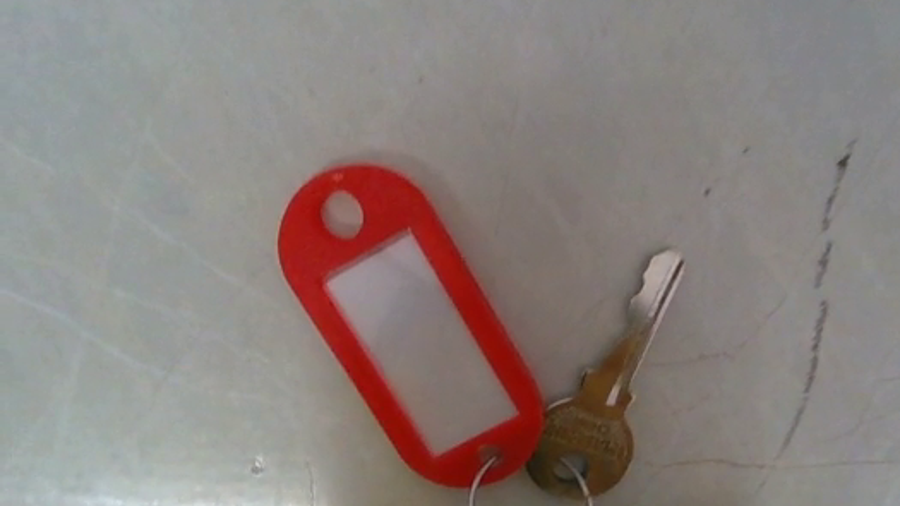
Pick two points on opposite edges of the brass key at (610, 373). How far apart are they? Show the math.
Actual size ≈ 3.8 cm
Edge pixels: (566, 495), (654, 255)
Size in the image = √((654 - 566)² + (495 - 255)²) = 256 px
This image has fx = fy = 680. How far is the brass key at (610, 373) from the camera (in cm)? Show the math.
Depth = focal length · actual size / size in the image = 680 · 3.8 / 256 = 10.1 cm
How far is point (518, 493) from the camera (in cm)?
10.2
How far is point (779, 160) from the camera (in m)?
0.092
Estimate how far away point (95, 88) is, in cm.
8.6
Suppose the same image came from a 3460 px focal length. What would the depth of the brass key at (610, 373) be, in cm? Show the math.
Depth = focal length · actual size / size in the image = 3460 · 3.8 / 256 = 51.4 cm
